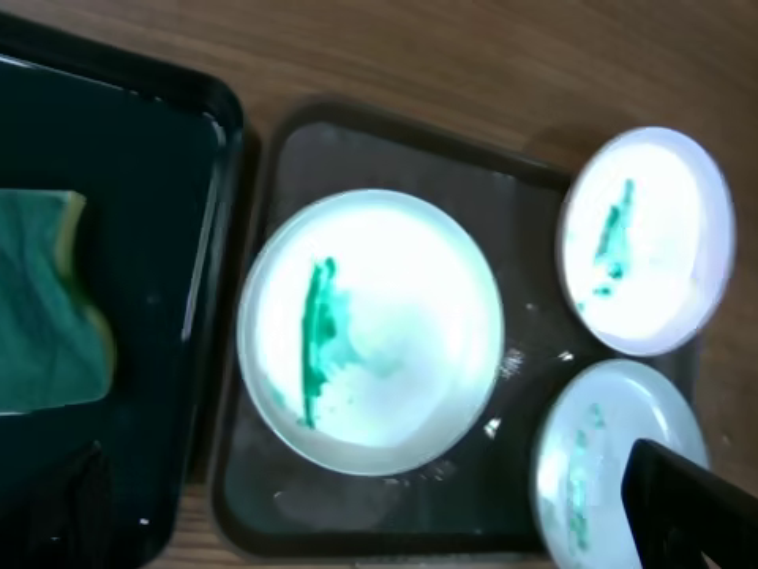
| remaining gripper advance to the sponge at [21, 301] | 15 centimetres |
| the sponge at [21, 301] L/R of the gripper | Left |
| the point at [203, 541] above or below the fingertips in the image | Below |
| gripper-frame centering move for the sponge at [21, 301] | Left by 17 centimetres and down by 5 centimetres |
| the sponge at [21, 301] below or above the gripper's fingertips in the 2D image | Above |
